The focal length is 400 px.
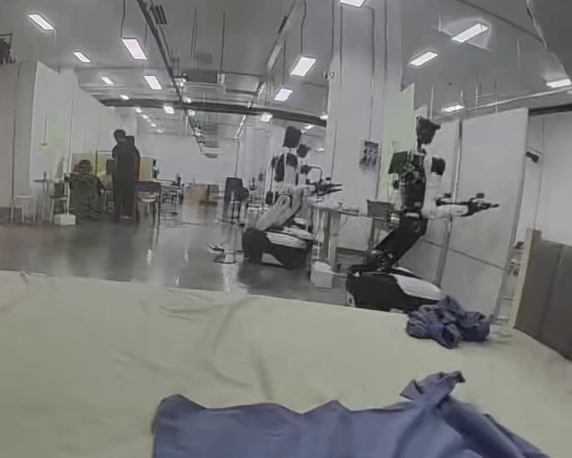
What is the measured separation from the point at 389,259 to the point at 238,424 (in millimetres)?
2722

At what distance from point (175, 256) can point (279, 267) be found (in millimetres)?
1178

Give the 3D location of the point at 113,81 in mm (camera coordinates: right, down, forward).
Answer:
(-3537, -3428, 7944)

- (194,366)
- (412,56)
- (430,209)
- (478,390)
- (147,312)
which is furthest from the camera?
(412,56)

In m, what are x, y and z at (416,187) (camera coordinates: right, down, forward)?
(0.989, -0.331, 2.953)

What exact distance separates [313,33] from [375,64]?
1.557 metres

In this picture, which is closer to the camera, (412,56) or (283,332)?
(283,332)

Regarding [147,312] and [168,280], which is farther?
[168,280]

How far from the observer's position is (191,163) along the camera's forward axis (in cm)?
796.4

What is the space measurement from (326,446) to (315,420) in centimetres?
6.4

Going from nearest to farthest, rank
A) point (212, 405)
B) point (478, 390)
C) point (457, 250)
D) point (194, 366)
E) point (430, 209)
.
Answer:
point (212, 405)
point (194, 366)
point (478, 390)
point (430, 209)
point (457, 250)

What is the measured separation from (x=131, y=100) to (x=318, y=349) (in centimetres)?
802.7

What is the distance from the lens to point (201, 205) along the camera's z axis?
7.785 metres

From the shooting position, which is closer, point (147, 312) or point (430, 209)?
point (147, 312)

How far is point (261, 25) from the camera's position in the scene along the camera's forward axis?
26.921ft

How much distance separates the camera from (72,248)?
13.345ft

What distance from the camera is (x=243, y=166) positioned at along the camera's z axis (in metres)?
8.248

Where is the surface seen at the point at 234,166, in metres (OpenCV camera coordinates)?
(-1.021, -1.296, 8.229)

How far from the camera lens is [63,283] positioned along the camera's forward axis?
98.3 cm

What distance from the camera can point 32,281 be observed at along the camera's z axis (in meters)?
0.960

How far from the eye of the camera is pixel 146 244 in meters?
4.873

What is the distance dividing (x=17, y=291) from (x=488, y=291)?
3.288 m

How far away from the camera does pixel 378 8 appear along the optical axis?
662.0 cm
